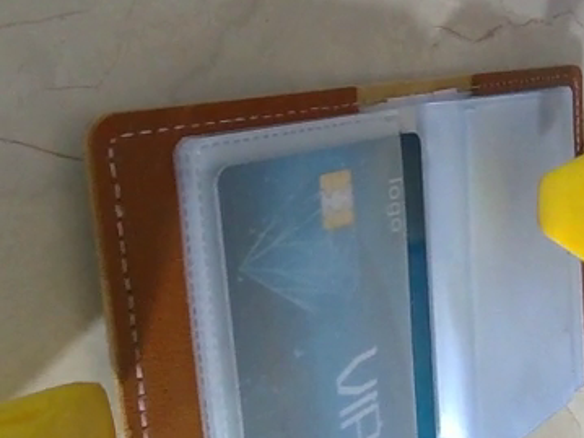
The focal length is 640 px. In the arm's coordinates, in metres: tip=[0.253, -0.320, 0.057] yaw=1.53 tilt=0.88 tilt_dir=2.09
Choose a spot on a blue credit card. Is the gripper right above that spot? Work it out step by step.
Blue credit card: pixel (319, 249)
Where the gripper would land: (245, 374)
Error right in the image ≈ 0.016 m
Error up in the image ≈ 0.020 m
Image right, in the arm's axes = (cos(yaw), sin(yaw)) = (cos(1.53), sin(1.53)) = (0.041, 0.999)
Image up, in the arm's axes = (-sin(yaw), cos(yaw)) = (-0.999, 0.041)
Move = error right · image right + error up · image up = 0.016 · (0.041, 0.999) + 0.020 · (-0.999, 0.041) = (-0.019, 0.017) m
New position = tip + move = (0.253, -0.320) + (-0.019, 0.017) = (0.234, -0.303) m
Distance to move = √((-0.019)² + 0.017²) = 0.025 m
Lined up (within 0.02 m)? 0.025 ≥ 0.02, so no
